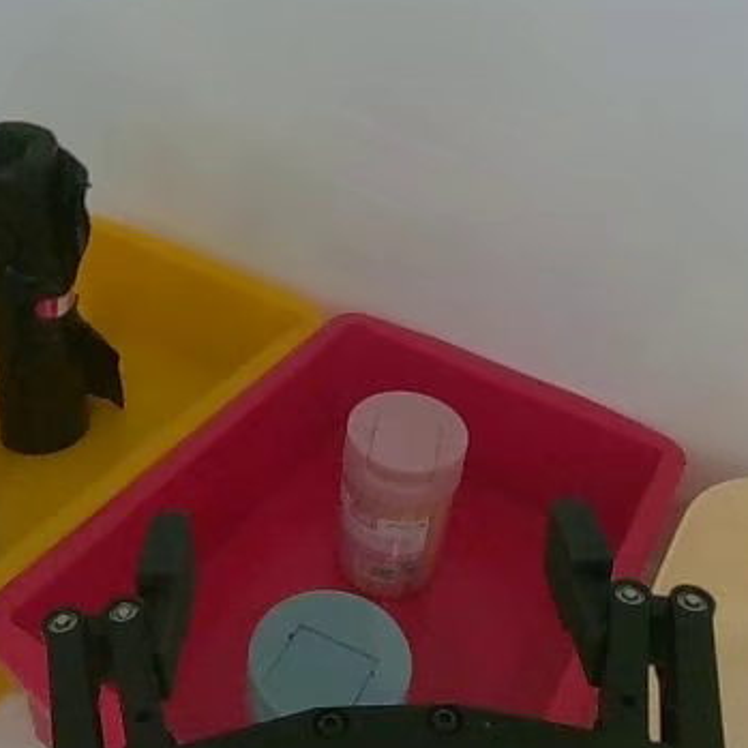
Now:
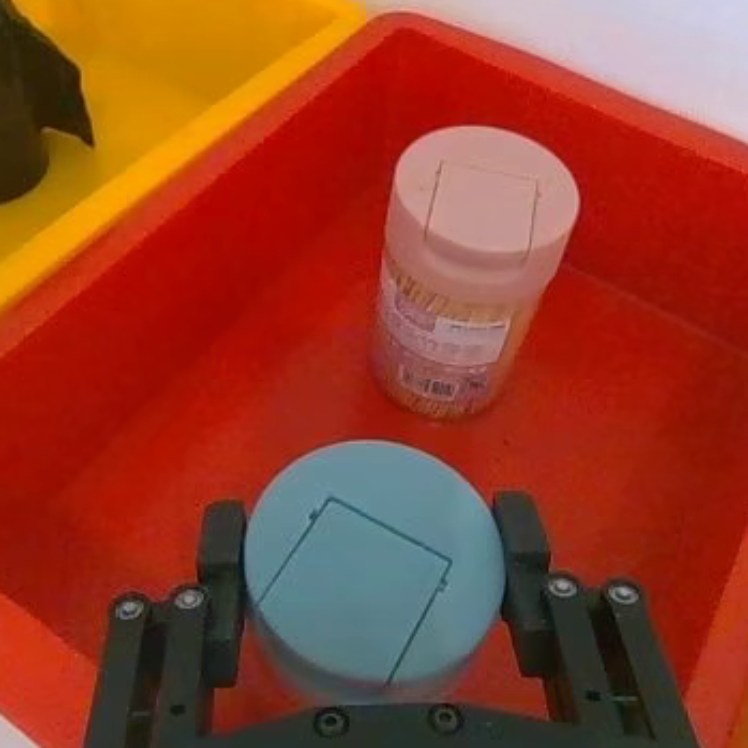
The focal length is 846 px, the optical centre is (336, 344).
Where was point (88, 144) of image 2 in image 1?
[120, 407]
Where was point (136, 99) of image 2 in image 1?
[151, 372]
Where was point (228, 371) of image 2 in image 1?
[230, 569]
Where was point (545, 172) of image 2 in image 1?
[445, 420]
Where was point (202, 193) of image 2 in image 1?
[218, 440]
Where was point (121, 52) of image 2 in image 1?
[139, 338]
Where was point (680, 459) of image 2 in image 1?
[561, 622]
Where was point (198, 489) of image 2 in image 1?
[211, 654]
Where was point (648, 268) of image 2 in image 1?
[530, 485]
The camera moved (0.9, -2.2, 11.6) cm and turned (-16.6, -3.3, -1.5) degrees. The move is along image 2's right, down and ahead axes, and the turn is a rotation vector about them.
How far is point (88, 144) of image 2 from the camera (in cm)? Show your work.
Match in image 1: (120, 407)
Lens distortion: small
With the camera's turn undone = (120, 407) rotated by (16.6, 3.3, 1.5) degrees = (169, 154)
Shift in x = 169 - 88 = 81 px
Pixels from centre = 169 - 336 = -167 px
Depth = (focal length * move right - pixels from centre * move ahead) / shift = (846 * 0.9 - (-167) * 11.6) / 81 = (761.4 - (-1937.2)) / 81 = 2698.6 / 81 = 33.3 cm
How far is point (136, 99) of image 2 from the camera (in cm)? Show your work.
Match in image 1: (151, 372)
Lens distortion: small
With the camera's turn undone = (151, 372) rotated by (16.6, 3.3, 1.5) degrees = (199, 119)
Shift in x = 199 - 136 = 63 px
Pixels from centre = 199 - 336 = -137 px
Depth = (focal length * move right - pixels from centre * move ahead) / shift = (846 * 0.9 - (-137) * 11.6) / 63 = (761.4 - (-1589.2)) / 63 = 2350.6 / 63 = 37.3 cm
